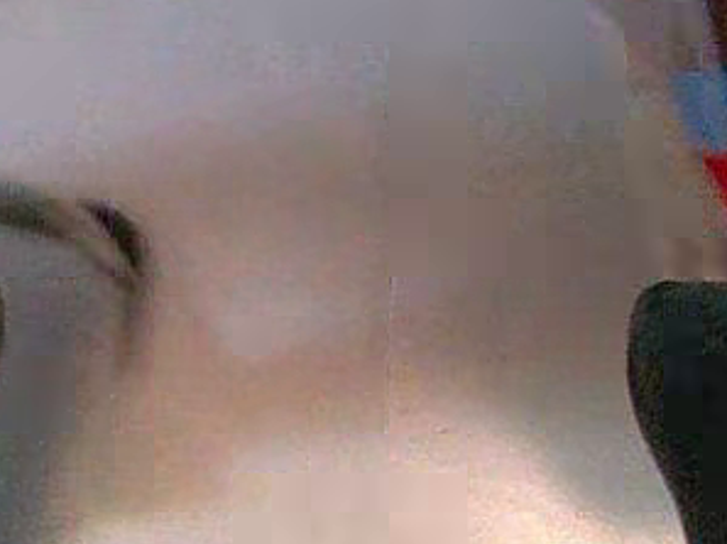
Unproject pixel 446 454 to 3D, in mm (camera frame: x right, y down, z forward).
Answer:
(50, 114, 641)

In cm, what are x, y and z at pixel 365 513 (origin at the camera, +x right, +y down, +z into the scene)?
(0.0, 15.3, 64.5)

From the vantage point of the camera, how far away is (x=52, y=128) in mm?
566

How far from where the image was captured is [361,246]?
616mm

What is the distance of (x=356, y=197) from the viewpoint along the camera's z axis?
609 mm

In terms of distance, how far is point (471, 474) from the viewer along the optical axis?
2.112 feet

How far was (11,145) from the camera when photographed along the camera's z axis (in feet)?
1.84

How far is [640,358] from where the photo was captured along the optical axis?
0.345 ft

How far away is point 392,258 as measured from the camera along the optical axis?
619 millimetres

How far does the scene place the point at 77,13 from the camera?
0.56 m

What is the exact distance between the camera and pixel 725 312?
0.09 m
